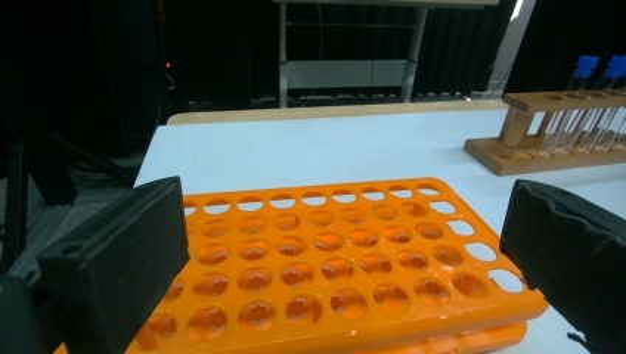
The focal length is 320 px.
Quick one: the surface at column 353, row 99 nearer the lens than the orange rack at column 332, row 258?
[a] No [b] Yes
a
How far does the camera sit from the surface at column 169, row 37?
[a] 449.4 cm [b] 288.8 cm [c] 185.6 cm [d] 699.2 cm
c
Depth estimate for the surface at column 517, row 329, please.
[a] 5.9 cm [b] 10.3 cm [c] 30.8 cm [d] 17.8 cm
d
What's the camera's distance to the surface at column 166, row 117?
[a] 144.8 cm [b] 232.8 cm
a
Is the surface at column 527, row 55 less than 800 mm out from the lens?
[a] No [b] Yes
a
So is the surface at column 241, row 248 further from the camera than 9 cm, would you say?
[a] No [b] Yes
b
